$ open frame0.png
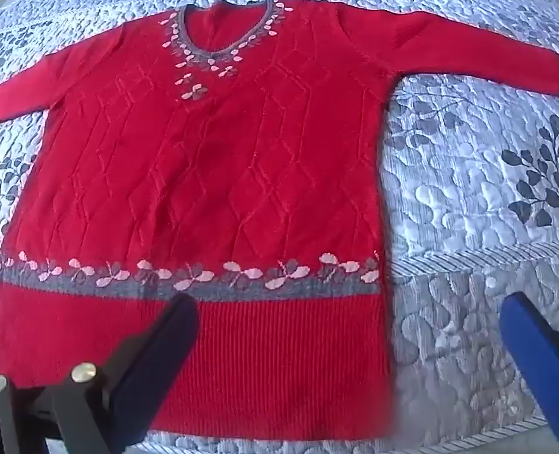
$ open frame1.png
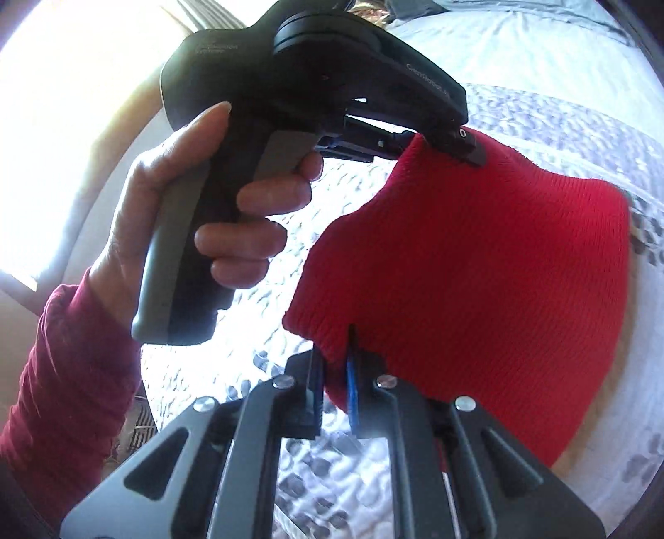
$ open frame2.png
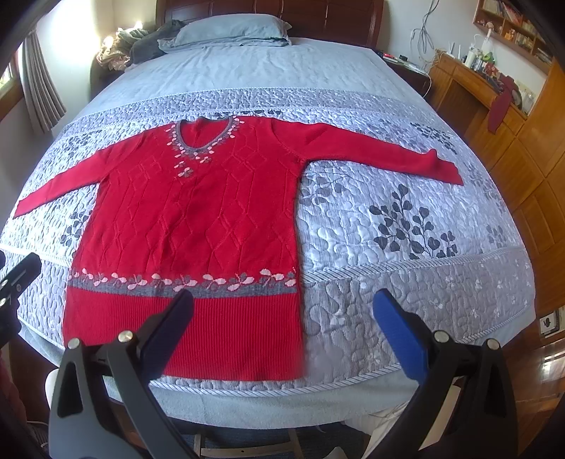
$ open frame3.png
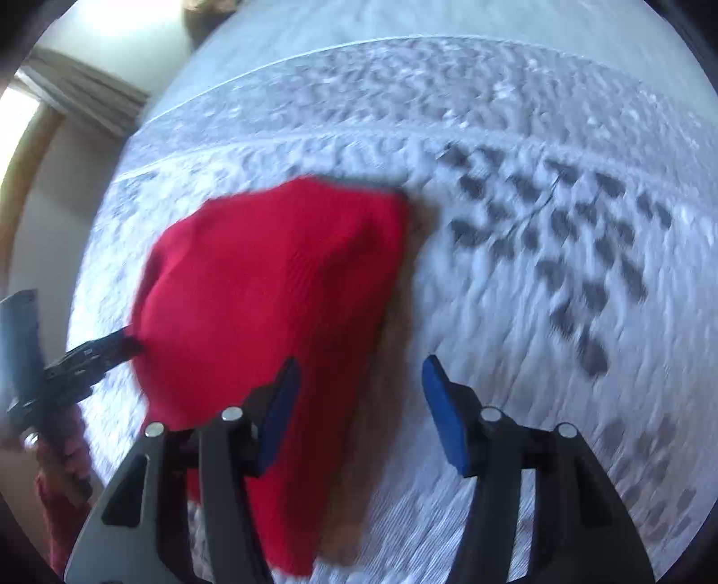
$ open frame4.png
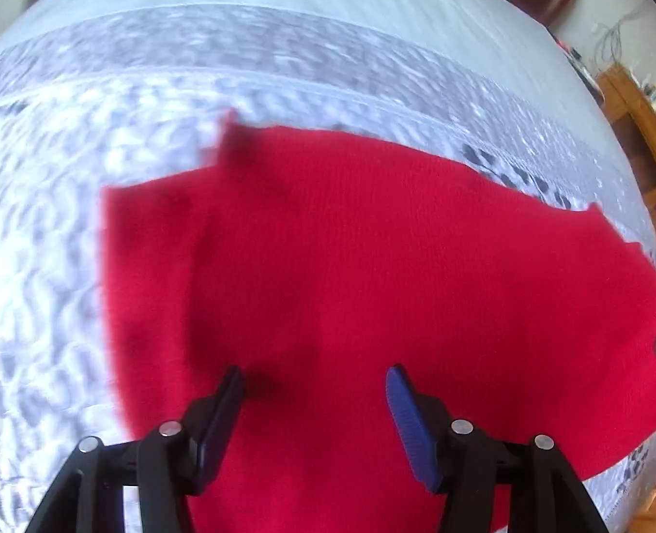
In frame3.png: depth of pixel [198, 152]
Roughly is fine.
Around 23 cm.
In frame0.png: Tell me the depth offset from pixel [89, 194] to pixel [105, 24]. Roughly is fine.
18 cm farther.
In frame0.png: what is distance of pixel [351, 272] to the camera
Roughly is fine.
28 cm from the camera.
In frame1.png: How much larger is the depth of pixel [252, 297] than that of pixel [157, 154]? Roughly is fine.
21 cm more distance.
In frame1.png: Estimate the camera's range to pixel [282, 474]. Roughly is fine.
I'd estimate 17 cm.
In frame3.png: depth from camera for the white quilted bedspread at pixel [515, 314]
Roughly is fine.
Depth: 11 cm.
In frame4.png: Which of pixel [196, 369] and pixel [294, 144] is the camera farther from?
It's pixel [294, 144].
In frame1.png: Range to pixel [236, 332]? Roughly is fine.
27 cm or so.
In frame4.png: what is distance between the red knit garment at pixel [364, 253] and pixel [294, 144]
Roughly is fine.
Just about 7 cm.
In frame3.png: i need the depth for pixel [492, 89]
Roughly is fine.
I'd say 14 cm.
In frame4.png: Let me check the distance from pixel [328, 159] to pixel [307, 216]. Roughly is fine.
About 4 cm, straight-line.
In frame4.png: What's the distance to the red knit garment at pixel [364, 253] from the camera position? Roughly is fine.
It's 15 cm away.
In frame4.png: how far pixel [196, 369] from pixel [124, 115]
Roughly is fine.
Roughly 17 cm.
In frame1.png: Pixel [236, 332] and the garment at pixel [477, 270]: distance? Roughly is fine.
It's about 25 cm.
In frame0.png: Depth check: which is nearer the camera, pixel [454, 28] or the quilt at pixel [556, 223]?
The quilt at pixel [556, 223], by the look of it.
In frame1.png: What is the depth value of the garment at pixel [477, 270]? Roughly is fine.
It's about 12 cm away.
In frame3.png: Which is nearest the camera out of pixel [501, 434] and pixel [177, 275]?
Closer: pixel [501, 434]
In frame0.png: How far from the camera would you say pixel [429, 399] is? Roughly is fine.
Somewhere near 24 cm.
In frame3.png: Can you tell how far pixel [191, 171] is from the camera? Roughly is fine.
It's about 23 cm away.
